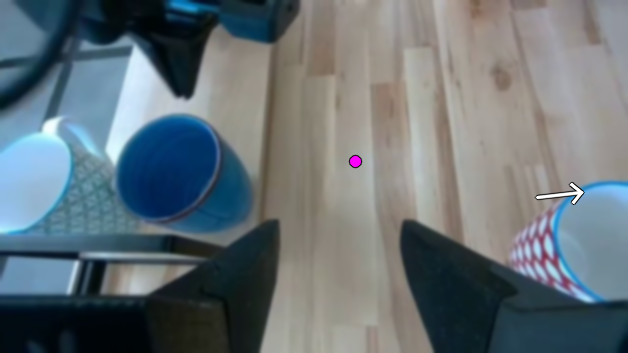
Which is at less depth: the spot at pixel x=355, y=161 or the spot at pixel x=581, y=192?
the spot at pixel x=581, y=192
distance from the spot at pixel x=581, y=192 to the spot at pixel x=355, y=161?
about 20.4cm
